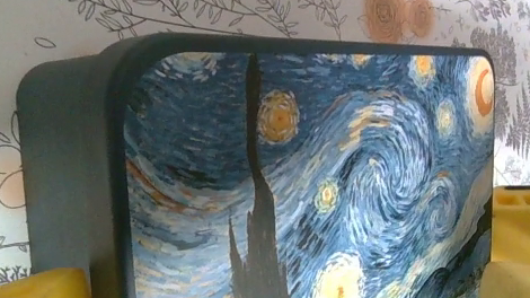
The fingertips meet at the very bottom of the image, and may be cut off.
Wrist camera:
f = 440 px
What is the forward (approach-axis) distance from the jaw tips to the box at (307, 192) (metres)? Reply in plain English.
Estimated 0.023 m.

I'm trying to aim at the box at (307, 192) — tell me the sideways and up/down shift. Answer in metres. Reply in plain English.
The move is 0.006 m to the right and 0.008 m up.

